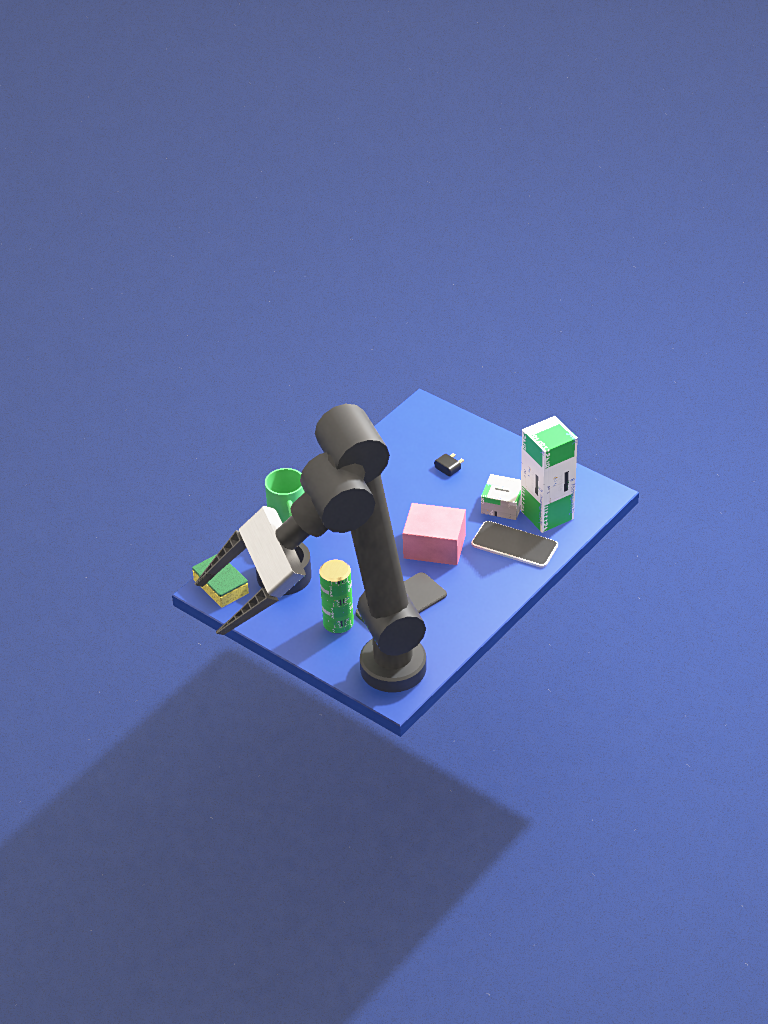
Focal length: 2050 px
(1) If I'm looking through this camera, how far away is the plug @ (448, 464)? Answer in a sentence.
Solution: The camera is 3.83 meters from the plug @ (448, 464).
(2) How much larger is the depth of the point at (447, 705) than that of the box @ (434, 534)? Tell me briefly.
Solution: Just about 0.67 meters.
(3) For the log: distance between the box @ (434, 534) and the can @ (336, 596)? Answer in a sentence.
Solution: It's about 0.25 meters.
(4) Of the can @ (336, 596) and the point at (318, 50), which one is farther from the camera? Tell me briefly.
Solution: The point at (318, 50).
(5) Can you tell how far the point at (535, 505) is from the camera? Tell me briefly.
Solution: Around 3.70 meters.
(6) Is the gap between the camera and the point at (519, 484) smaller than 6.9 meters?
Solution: Yes.
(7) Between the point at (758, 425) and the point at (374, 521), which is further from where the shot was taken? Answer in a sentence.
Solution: The point at (758, 425), it's more distant.
